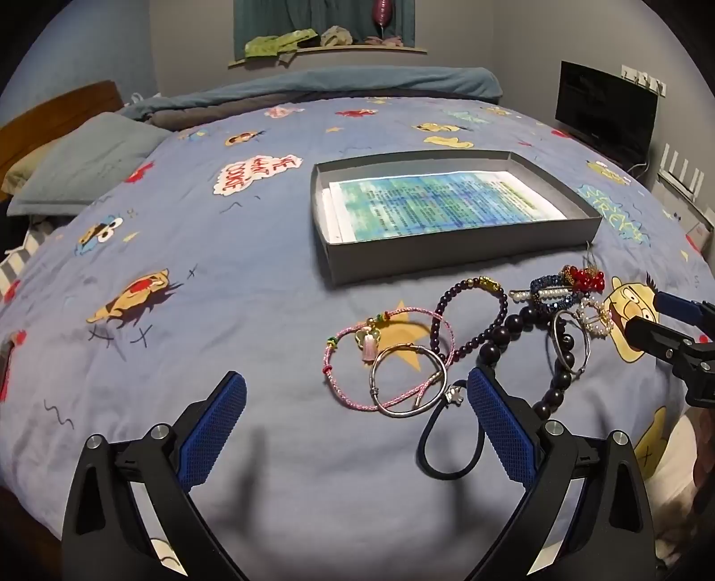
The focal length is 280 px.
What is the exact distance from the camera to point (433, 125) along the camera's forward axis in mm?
560

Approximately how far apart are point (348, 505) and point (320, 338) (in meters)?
0.105

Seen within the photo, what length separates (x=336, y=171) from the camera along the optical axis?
0.321 meters

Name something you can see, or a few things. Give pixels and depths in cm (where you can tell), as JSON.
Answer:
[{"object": "bed", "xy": [223, 267], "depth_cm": 23.6}, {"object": "pink cord bracelet", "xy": [357, 357]}, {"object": "silver bangle", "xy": [409, 380]}, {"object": "gray box", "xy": [447, 254], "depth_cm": 20.0}]

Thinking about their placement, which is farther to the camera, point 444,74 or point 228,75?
point 228,75

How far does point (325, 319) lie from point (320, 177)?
8.38 inches

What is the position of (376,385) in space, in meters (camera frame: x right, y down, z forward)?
(0.011, 0.054, 0.159)

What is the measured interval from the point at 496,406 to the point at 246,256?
236 mm

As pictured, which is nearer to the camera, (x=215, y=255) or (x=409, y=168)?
(x=215, y=255)

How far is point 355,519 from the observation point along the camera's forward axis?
0.109 metres

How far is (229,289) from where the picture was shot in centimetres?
21.2

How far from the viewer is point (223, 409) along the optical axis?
88 millimetres

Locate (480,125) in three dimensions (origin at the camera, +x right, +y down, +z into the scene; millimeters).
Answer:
(332, -462, 591)

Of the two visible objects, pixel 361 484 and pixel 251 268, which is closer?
pixel 361 484

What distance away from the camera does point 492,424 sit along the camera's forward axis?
0.083 metres

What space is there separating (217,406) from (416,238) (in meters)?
0.157

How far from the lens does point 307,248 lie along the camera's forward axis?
245 millimetres

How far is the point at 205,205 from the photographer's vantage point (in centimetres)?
33.2
